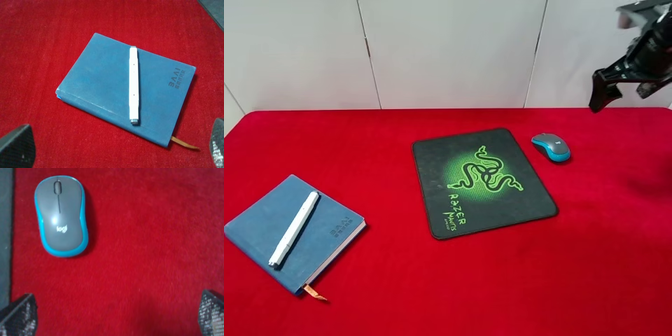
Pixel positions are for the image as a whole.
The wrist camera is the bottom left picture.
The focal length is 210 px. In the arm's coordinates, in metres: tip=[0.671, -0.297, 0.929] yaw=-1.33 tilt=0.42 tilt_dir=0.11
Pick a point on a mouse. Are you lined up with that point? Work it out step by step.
Mouse: at (61, 216)
Where the gripper would land: (103, 278)
Offset right in the image ≈ -0.048 m
Offset up in the image ≈ 0.073 m
Image right, in the arm's axes = (cos(yaw), sin(yaw)) = (cos(-1.33), sin(-1.33)) = (0.238, -0.971)
Image up, in the arm's axes = (-sin(yaw), cos(yaw)) = (0.971, 0.238)
Move = offset right · image right + offset up · image up = -0.048 · (0.238, -0.971) + 0.073 · (0.971, 0.238) = (0.059, 0.064) m
Target = tip + move = (0.671, -0.297) + (0.059, 0.064) = (0.730, -0.233) m
Distance to move = √(0.059² + 0.064²) = 0.087 m
Lined up (within 0.02 m)? 0.087 ≥ 0.02, so no
